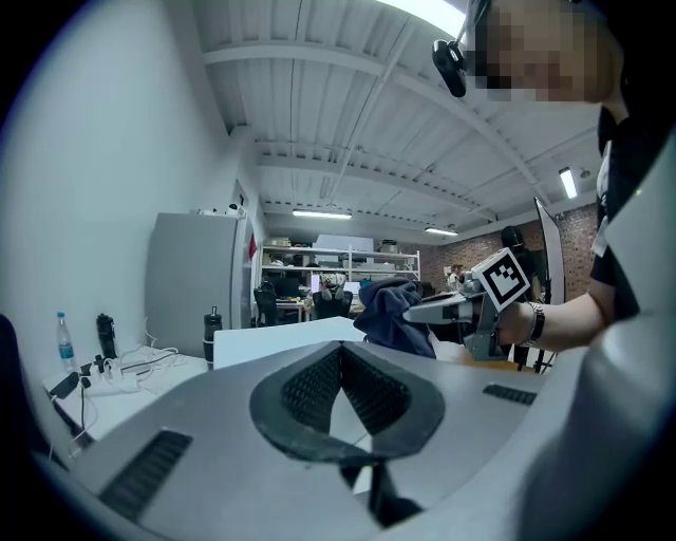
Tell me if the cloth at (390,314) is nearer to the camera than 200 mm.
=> nope
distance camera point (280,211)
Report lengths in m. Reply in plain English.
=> Point (280,211) sits 3.476 m from the camera.
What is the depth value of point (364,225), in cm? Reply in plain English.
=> The z-distance from the camera to point (364,225) is 418.7 cm.
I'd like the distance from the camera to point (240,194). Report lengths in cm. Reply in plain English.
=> The distance from the camera to point (240,194) is 151.5 cm.
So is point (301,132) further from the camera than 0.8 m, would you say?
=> yep
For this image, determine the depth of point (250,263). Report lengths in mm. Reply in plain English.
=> Point (250,263) is at a depth of 1079 mm.
